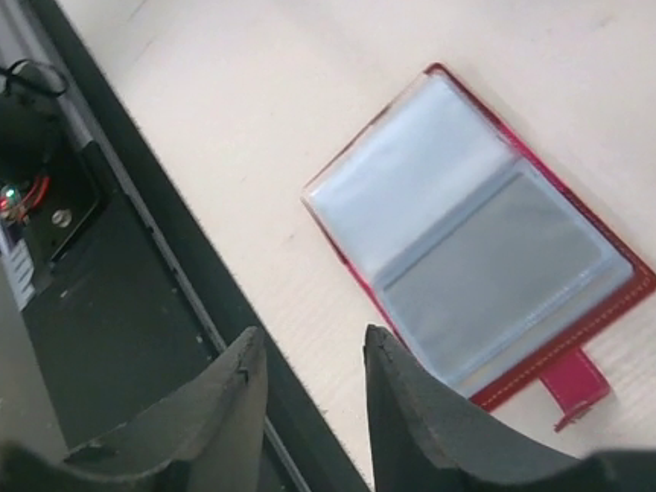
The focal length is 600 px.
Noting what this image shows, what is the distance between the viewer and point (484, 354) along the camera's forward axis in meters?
0.26

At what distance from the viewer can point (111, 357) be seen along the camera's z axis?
0.39 m

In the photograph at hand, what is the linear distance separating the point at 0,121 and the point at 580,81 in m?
0.39

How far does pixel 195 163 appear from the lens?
1.311 feet

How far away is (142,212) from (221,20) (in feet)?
0.48

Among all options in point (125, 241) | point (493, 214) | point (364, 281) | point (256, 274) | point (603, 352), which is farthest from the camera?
point (125, 241)

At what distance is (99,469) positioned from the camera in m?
0.06

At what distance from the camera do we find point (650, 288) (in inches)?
9.35

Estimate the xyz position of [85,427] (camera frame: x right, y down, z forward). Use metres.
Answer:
(-0.159, 0.119, 0.381)

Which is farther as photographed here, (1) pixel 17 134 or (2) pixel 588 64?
(1) pixel 17 134

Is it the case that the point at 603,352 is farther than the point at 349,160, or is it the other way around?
the point at 349,160

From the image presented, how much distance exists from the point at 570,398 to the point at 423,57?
191 millimetres

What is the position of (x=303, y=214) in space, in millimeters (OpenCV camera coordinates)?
(-14, -18, 341)

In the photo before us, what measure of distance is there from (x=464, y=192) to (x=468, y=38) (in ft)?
0.29

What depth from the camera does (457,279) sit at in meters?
0.27

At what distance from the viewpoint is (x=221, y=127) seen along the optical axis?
15.54 inches

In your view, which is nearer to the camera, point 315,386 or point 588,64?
point 588,64

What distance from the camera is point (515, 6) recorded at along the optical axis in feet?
1.00

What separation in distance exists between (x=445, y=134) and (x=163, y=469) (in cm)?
25.4

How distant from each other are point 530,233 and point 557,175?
33 millimetres

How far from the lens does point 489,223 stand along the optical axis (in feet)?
0.89

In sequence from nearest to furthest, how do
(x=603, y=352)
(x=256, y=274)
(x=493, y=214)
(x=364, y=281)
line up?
(x=603, y=352) → (x=493, y=214) → (x=364, y=281) → (x=256, y=274)

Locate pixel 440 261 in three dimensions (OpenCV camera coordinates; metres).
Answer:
(0.052, 0.007, 0.278)
